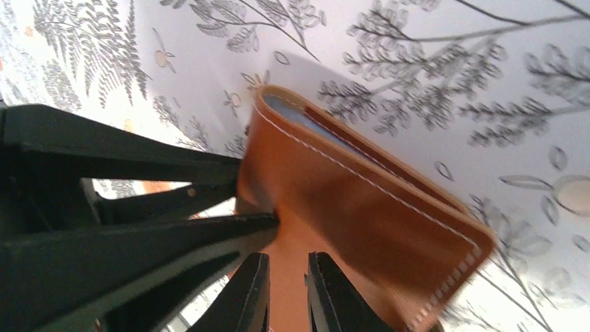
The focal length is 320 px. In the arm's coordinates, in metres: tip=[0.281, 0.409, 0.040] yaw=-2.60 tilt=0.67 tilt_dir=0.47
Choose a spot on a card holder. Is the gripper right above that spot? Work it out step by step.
Card holder: at (361, 211)
Spot straight below the gripper: (320, 245)
Offset right in the image: about 0.014 m
Offset up in the image: about 0.020 m
Image right, in the arm's axes = (cos(yaw), sin(yaw)) = (cos(-2.60), sin(-2.60)) = (-0.857, -0.516)
Image up, in the arm's axes = (-sin(yaw), cos(yaw)) = (0.516, -0.857)
Move = offset right * image right + offset up * image up = 0.014 * (-0.857, -0.516) + 0.020 * (0.516, -0.857) = (-0.002, -0.024) m
New position = tip + move = (0.281, 0.409) + (-0.002, -0.024) = (0.279, 0.385) m
Length of the move = sqrt((-0.002)^2 + (-0.024)^2) = 0.024 m
Lined up (within 0.02 m)? 0.024 >= 0.02, so no
